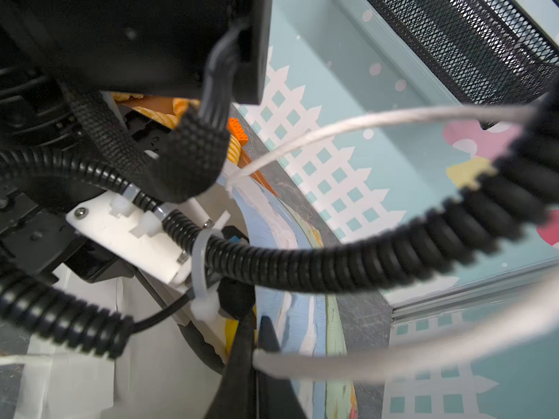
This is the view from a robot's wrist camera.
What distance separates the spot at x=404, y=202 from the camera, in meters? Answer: 0.567 m.
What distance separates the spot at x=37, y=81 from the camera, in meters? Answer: 0.069 m.
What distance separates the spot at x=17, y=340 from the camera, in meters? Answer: 0.188 m.
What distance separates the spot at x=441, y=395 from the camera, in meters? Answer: 0.460 m.
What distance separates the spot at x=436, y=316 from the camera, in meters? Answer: 0.599 m.
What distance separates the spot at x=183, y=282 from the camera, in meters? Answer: 0.106 m.
